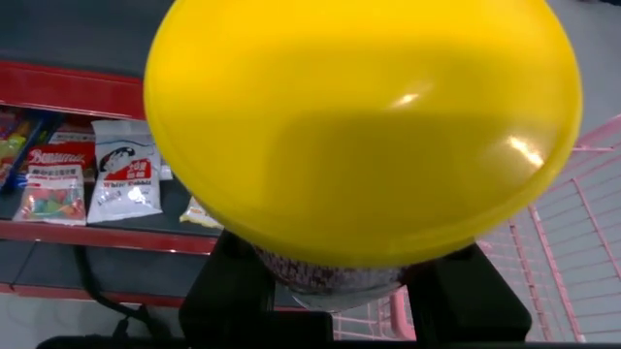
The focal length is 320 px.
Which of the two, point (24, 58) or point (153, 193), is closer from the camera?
point (24, 58)

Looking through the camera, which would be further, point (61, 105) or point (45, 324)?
point (45, 324)

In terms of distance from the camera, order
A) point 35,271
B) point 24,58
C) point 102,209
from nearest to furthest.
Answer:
1. point 24,58
2. point 102,209
3. point 35,271

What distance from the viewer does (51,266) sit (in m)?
0.942

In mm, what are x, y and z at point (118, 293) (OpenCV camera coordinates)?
(-565, 347, 943)

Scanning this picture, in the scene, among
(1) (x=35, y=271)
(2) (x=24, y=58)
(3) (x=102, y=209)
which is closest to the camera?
(2) (x=24, y=58)

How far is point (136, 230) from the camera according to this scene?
0.631 metres

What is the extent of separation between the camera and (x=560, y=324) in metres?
0.642

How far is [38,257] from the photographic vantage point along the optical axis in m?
0.946

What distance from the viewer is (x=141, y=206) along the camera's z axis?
2.084 ft

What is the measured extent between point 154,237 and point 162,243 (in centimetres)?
2.4

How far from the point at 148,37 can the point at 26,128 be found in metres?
0.574

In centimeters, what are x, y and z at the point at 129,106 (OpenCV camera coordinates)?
(-16.5, -6.5, 29.2)

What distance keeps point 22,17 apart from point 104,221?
425mm

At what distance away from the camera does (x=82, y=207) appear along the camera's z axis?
0.624m

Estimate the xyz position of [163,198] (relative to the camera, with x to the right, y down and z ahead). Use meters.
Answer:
(-0.305, 0.046, 0.666)

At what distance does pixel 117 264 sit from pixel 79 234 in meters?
0.391

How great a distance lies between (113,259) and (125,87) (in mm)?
878

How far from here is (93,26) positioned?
310mm

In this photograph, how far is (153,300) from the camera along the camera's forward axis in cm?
95.7

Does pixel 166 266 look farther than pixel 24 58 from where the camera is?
Yes

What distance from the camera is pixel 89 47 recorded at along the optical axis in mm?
293

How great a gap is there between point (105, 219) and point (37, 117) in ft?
0.971
